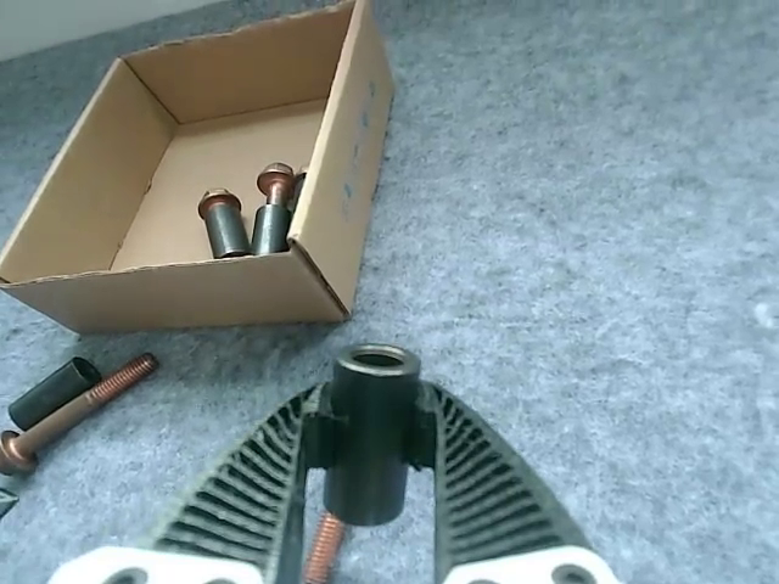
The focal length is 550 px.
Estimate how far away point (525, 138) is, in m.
0.26
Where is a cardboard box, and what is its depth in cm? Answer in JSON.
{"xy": [106, 252], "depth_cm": 29.1}
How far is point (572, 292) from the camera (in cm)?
20.5
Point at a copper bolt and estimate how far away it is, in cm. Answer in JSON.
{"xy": [17, 447], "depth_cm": 23.0}
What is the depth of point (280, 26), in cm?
28.4
